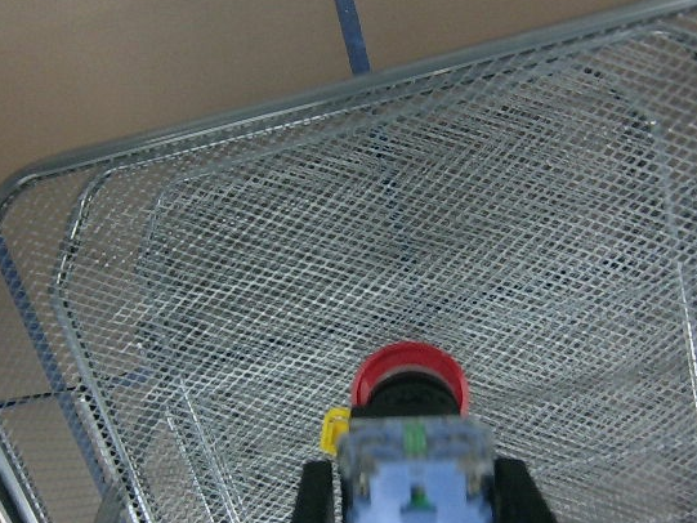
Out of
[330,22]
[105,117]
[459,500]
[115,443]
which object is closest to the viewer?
[459,500]

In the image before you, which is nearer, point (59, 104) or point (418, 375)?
point (418, 375)

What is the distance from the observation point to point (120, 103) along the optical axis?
342 millimetres

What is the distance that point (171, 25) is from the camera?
32.9cm

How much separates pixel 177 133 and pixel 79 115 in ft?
0.636

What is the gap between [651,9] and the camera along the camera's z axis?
163 mm

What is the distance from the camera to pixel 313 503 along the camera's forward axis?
5.26 inches

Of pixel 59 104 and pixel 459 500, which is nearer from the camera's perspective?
pixel 459 500

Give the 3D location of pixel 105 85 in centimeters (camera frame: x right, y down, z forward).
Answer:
(-13.5, -9.8, 34.0)

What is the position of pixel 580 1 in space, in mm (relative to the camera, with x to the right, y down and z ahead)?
(120, -134, 309)

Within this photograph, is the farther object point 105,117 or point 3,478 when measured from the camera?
point 105,117

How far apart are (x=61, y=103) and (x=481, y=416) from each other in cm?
29.3

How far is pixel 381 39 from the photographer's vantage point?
322mm

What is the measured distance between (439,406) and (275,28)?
229 millimetres

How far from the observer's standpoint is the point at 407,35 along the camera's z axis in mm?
320

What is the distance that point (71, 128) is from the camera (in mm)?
347

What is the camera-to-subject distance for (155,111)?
1.119ft

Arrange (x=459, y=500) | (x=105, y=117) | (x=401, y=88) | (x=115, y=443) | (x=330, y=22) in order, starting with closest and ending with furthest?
(x=459, y=500), (x=401, y=88), (x=115, y=443), (x=330, y=22), (x=105, y=117)

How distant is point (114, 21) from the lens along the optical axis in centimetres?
33.1

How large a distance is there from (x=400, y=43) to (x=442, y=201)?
0.087m

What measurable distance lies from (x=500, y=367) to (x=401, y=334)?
2.24 inches

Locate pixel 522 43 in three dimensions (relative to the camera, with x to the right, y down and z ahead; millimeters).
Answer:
(49, -62, 169)

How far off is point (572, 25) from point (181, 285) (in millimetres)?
246
